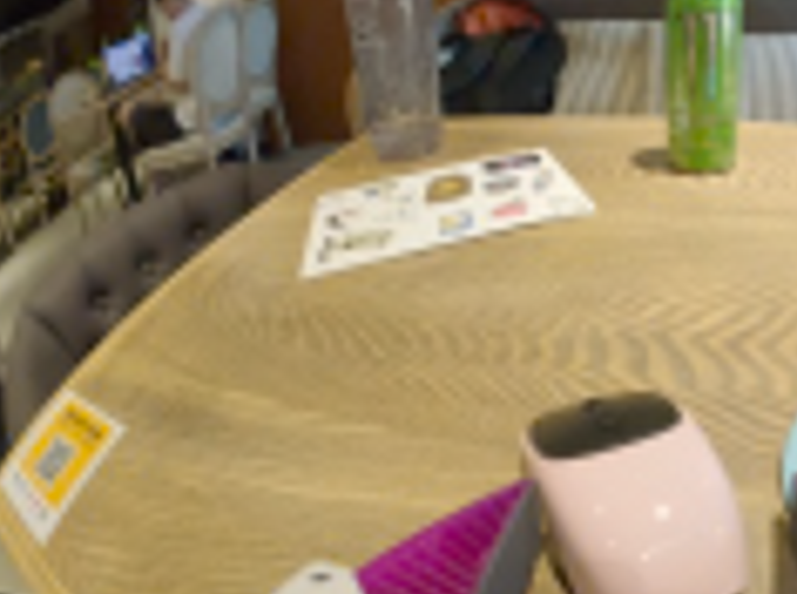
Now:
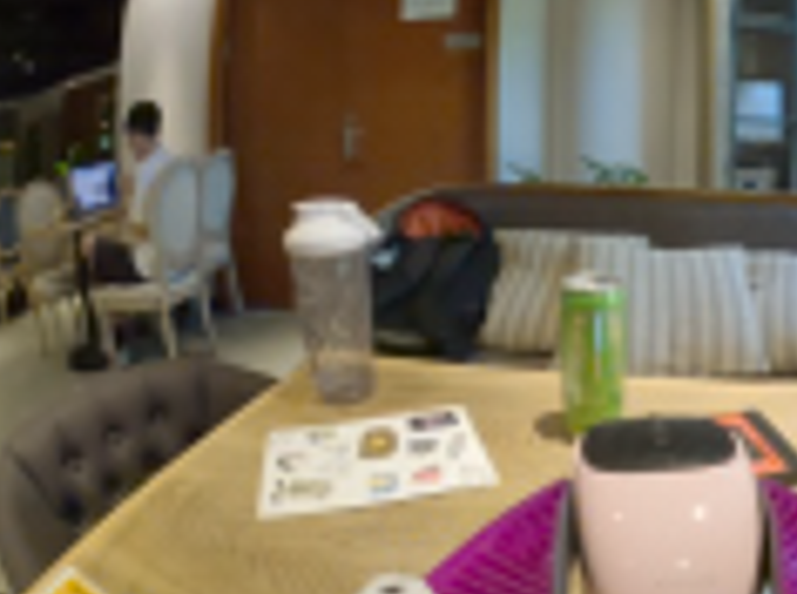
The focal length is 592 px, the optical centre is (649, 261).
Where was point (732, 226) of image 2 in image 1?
out of view
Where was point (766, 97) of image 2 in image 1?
out of view
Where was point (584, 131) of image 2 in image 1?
out of view
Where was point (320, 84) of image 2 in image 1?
out of view
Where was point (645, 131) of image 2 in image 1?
out of view
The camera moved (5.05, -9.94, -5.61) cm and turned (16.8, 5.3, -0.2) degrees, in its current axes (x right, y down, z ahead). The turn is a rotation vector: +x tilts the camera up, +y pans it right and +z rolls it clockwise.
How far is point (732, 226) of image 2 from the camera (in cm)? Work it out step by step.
Same point in image 1: out of view, so can't triangulate
Depth by eye ≈ 153.9 cm
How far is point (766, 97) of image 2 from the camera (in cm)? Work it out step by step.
Same point in image 1: out of view, so can't triangulate
Depth by eye ≈ 255.4 cm
